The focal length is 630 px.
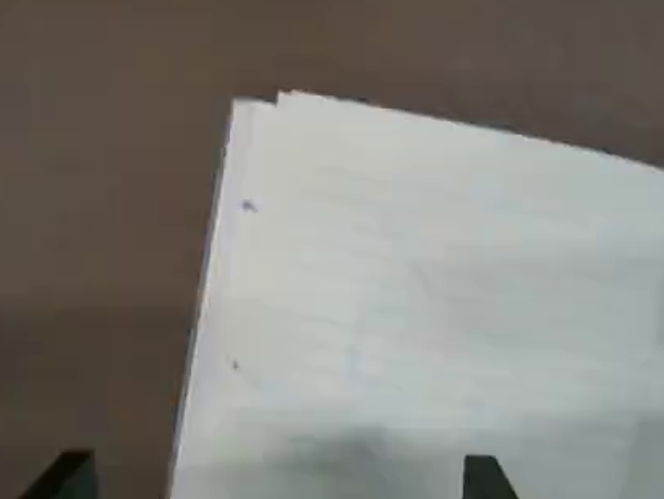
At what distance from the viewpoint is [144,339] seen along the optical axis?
21.4cm

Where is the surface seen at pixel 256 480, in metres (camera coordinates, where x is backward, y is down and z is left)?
(-0.210, 0.078, 0.025)

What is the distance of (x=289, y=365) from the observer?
0.686 ft

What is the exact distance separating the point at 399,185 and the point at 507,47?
0.06 m

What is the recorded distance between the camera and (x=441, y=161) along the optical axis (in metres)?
0.21

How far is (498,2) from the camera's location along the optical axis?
21.3cm

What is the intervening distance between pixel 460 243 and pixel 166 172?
0.334ft

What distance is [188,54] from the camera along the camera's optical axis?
0.21 meters

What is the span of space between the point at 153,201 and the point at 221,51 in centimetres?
5.6

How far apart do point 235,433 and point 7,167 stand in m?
0.12

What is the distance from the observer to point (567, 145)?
8.40 inches

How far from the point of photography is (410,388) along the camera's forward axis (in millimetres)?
209

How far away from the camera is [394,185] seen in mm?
207

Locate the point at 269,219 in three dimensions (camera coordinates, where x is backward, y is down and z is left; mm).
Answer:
(-208, -10, 21)

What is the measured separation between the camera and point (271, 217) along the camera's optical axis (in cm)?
20.8

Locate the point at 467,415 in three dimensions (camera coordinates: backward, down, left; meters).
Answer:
(-0.209, 0.055, -0.045)

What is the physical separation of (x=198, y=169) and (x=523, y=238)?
0.11 metres

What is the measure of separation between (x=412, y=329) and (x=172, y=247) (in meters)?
0.09
